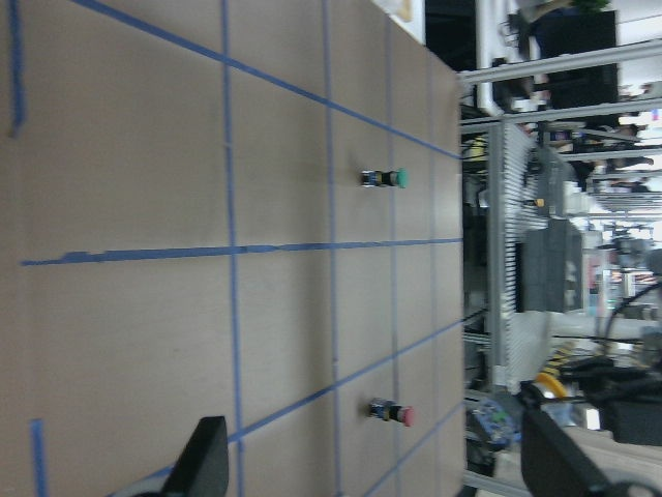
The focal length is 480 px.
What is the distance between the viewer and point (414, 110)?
2.593ft

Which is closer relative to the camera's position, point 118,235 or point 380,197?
point 118,235

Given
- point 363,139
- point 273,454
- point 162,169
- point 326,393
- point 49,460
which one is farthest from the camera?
point 363,139

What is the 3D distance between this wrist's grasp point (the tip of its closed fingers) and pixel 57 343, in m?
0.339

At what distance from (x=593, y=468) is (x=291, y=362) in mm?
499

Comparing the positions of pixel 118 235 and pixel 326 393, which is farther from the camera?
pixel 326 393

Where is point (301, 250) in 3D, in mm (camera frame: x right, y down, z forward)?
(-40, -1, 597)

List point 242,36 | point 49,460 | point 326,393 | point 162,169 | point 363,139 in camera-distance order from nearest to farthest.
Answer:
point 49,460 < point 162,169 < point 242,36 < point 326,393 < point 363,139

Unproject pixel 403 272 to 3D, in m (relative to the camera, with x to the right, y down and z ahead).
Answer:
(0.112, 0.036, 0.769)

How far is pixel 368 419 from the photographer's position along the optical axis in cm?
70.8

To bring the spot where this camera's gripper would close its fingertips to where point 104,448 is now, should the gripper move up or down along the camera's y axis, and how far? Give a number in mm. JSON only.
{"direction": "down", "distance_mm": 119}

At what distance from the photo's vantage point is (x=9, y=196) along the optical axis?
369 mm

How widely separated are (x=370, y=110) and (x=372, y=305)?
285 millimetres

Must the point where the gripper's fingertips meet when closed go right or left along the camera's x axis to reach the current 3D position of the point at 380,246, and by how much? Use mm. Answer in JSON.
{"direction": "right", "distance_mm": 57}

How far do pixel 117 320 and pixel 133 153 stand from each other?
6.00 inches

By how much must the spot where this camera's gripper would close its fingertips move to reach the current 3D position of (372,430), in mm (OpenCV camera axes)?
(46, 210, 554)

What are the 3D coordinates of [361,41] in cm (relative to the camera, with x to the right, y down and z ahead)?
(3.9, -29.6, 68.2)

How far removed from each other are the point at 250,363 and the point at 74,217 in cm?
24.3

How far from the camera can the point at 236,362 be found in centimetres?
52.9

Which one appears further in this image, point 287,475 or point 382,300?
point 382,300

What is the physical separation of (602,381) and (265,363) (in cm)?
36.3

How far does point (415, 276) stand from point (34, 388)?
56.1cm

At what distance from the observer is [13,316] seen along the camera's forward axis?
14.70 inches

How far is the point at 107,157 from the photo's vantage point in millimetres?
422

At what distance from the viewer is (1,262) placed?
0.366m

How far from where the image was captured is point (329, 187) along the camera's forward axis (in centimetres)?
63.4

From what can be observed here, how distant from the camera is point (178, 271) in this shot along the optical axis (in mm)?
475
